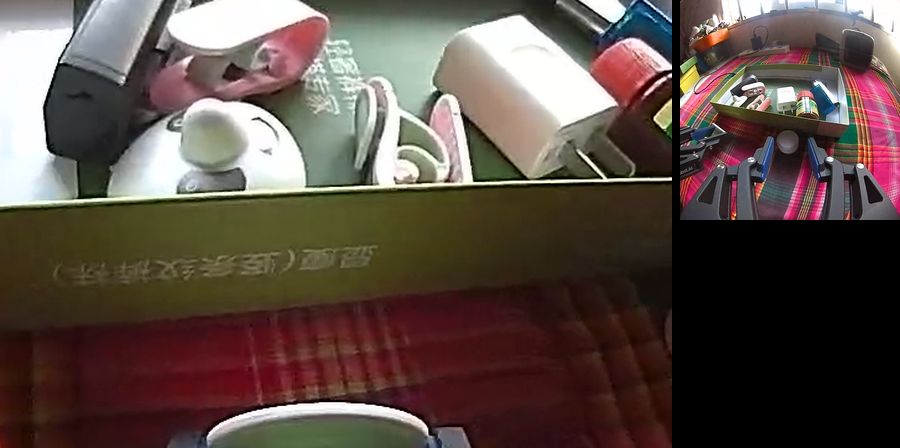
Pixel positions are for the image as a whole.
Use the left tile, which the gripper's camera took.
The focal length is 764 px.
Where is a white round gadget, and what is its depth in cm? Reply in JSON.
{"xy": [209, 149], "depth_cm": 14.2}
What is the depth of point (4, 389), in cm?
13.1
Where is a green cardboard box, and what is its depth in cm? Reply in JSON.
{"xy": [376, 256], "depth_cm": 14.4}
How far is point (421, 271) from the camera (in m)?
0.153
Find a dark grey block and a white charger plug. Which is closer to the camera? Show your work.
Dark grey block: pixel (115, 45), depth: about 15.2 cm
White charger plug: pixel (530, 95), depth: about 18.0 cm
Depths: 15.2 < 18.0
Answer: dark grey block
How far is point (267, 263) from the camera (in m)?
0.137
